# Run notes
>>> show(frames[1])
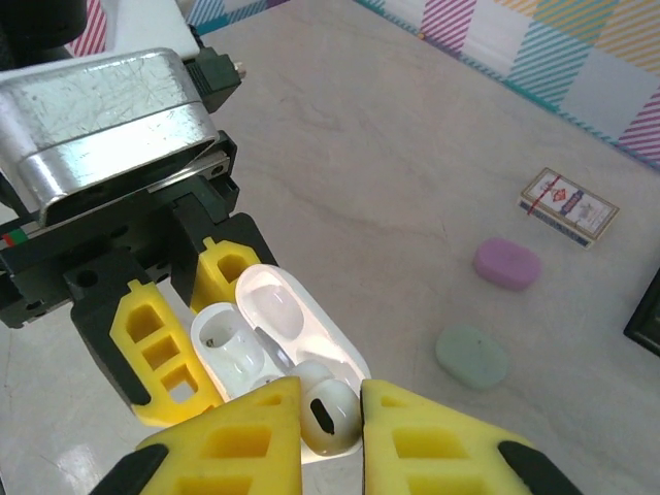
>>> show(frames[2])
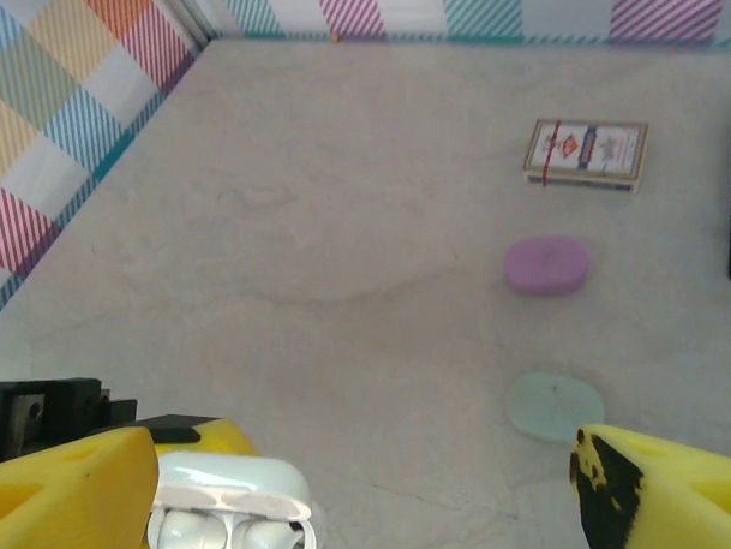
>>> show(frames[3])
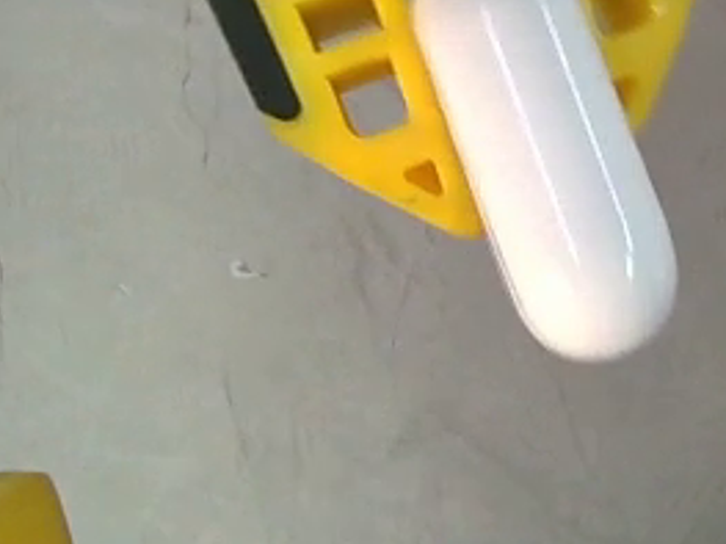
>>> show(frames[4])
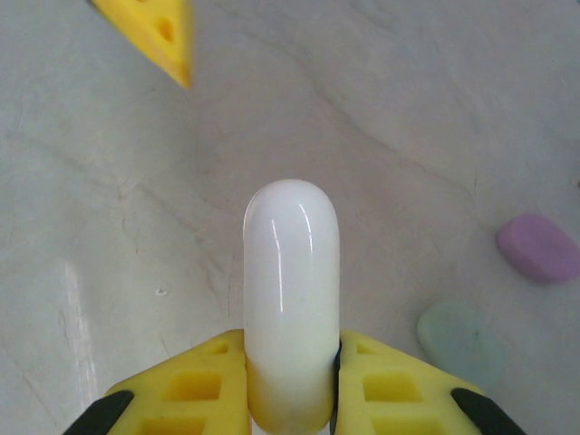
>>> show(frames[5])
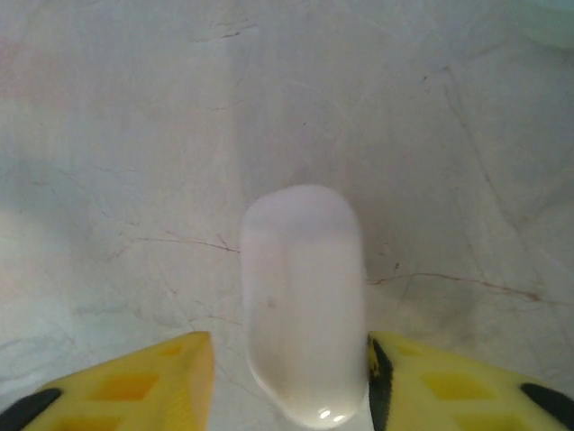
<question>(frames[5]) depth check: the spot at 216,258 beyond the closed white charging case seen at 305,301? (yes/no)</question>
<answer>Yes.</answer>
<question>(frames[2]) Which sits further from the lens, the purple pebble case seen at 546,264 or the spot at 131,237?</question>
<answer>The spot at 131,237.</answer>
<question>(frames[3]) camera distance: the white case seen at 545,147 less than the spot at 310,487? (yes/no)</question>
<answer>Yes.</answer>
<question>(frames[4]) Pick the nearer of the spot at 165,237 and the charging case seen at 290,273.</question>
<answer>The charging case seen at 290,273.</answer>
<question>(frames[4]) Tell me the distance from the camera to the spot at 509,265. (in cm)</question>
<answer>28.9 centimeters.</answer>
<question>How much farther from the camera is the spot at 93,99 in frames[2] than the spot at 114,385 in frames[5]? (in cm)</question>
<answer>58.9 centimeters.</answer>
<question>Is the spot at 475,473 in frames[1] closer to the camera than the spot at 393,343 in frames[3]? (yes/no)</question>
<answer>Yes.</answer>
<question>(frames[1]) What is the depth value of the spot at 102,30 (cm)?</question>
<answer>61.0 centimeters.</answer>
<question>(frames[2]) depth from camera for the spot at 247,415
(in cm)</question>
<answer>39.6 centimeters.</answer>
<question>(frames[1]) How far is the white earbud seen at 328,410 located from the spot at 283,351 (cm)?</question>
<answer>5.2 centimeters.</answer>
